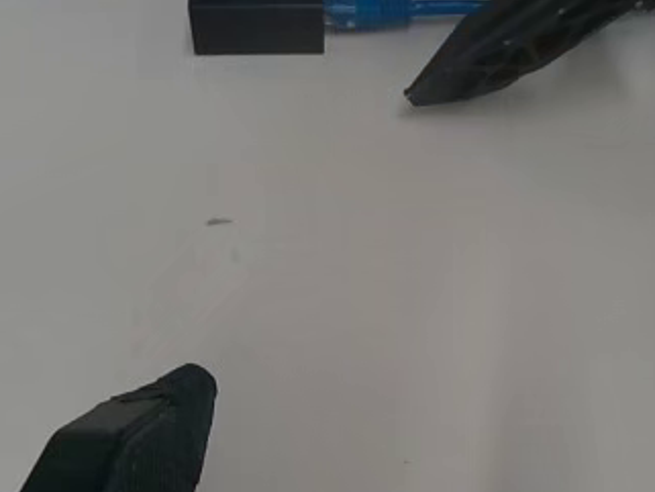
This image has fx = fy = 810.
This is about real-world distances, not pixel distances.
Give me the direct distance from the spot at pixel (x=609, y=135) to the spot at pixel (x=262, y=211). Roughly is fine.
121 mm.
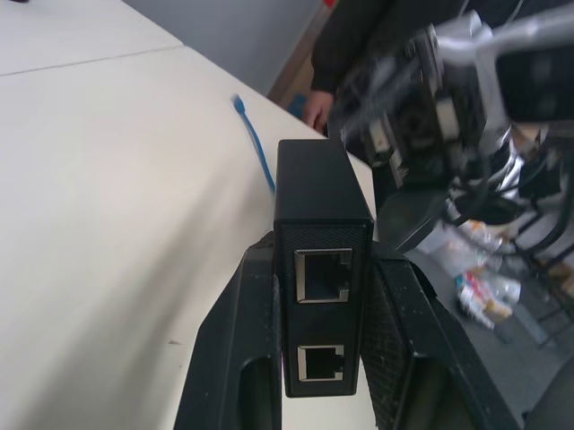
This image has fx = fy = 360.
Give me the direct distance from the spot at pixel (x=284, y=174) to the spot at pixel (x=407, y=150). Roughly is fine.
124 mm.
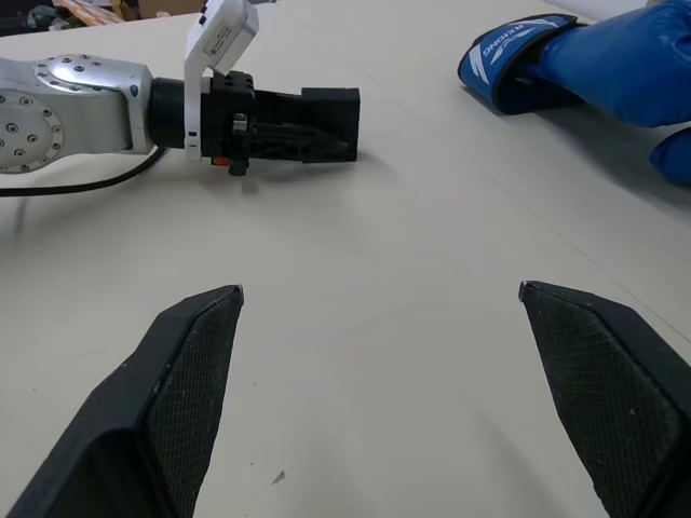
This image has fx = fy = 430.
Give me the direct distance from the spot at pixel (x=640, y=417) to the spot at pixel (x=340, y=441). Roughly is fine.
145 mm.
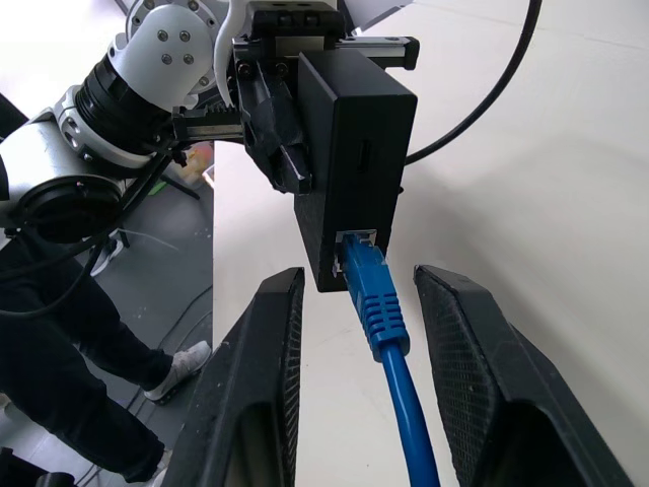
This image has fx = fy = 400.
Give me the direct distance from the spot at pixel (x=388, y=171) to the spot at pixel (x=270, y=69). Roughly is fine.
63 mm.
